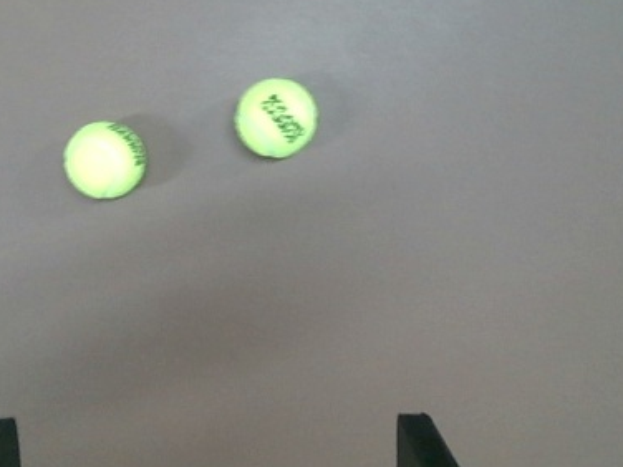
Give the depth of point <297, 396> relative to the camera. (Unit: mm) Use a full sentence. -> Relative to the camera, point <297, 396> sits at a depth of 636 mm.
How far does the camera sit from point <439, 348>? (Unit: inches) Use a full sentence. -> Point <439, 348> appears at a camera distance of 25.1 in.
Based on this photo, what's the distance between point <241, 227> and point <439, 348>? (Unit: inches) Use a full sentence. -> Point <241, 227> and point <439, 348> sit about 8.8 in from each other.
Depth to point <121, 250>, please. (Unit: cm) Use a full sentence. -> Measured from the camera, point <121, 250> is 59.8 cm away.
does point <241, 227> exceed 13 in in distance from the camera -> yes
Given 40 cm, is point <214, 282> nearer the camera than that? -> no
